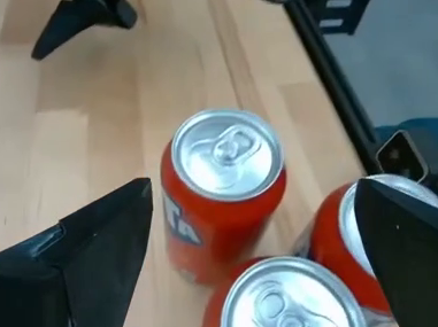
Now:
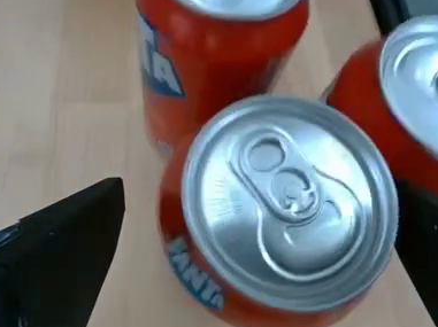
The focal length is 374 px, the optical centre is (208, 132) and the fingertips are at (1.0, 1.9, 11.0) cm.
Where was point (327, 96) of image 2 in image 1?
[308, 236]
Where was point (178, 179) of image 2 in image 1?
out of view
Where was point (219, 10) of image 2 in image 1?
[222, 193]
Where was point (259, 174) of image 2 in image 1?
[269, 320]
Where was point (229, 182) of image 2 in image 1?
[250, 326]
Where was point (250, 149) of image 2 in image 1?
[261, 301]
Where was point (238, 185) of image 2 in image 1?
out of view
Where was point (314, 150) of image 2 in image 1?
[306, 297]
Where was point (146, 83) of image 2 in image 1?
[171, 233]
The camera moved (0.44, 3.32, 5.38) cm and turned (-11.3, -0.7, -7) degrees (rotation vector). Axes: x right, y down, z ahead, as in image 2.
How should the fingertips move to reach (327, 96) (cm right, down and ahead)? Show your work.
In image 1: (308, 236)
Lens distortion: small
Corrected for the turn = (308, 236) rotated by (11.3, 0.7, 7) degrees = (301, 171)
Shift in y = 171 − 96 = 75 px
Pixels from centre = 171 − 132 = 39 px
Depth = (focal length × move down − pixels from centre × move ahead) ÷ shift = (374 × 3.32 − 39 × 5.38) ÷ 75 = (1241.68 − 209.82) ÷ 75 = 1031.86 ÷ 75 = 13.8 cm
Right of the camera = (x − centre x) × depth ÷ focal length = (327 − 208) × 13.8 ÷ 374 = 4.4 cm
Down from the camera = (y − centre y) × depth ÷ focal length = (96 − 132) × 13.8 ÷ 374 = -1.3 cm
From the fingertips = (right, down, depth) − fingertips = (4.4, -1.3, 13.8) − (1.0, 1.9, 11.0) = (3.4, -3.2, 2.8) cm
Between the fingers? no
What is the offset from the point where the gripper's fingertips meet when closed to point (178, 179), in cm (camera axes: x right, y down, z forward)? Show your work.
In image 1: out of view, so can't triangulate
Estimated depth ≈ 9.3 cm
Right of the camera = (x − centre x) × depth ÷ focal length = (178 − 208) × 9.3 ÷ 374 = -0.7 cm
Down from the camera = (y − centre y) × depth ÷ focal length = (179 − 132) × 9.3 ÷ 374 = 1.2 cm
From the fingertips = (right, down, depth) − fingertips = (-0.7, 1.2, 9.3) − (1.0, 1.9, 11.0) = (-1.7, -0.7, -1.7) cm
Between the fingers? maybe
